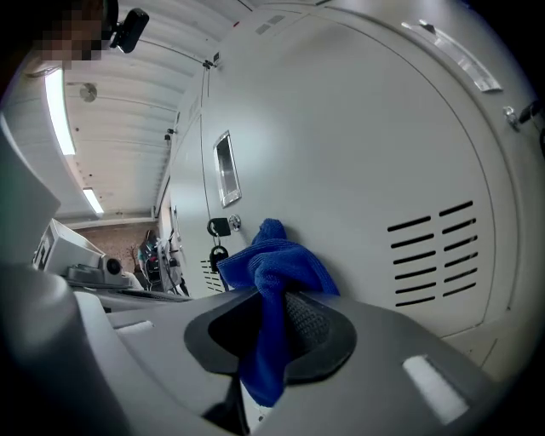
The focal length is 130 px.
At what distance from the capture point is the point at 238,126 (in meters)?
0.144

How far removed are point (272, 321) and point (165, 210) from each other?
4138mm

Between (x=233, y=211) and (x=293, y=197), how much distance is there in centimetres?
8.1

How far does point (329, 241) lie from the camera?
0.289 feet

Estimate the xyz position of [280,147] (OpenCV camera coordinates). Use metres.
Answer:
(0.007, -0.065, 0.108)

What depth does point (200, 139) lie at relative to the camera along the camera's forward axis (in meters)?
0.216

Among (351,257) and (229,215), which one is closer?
(351,257)

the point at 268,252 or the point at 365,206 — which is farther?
the point at 268,252

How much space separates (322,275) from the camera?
0.313 feet

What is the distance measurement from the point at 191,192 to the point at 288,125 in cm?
23.6

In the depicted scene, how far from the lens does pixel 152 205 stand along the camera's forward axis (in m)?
3.030

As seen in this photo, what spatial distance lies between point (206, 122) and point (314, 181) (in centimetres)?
25.7

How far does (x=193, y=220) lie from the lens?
0.239 meters

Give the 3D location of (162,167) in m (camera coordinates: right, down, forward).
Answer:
(-2.148, -1.005, 1.944)

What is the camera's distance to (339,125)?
0.252ft

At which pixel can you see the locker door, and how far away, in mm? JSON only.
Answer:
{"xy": [358, 154], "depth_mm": 72}

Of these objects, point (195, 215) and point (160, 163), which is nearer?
point (195, 215)

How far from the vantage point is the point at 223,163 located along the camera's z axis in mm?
163
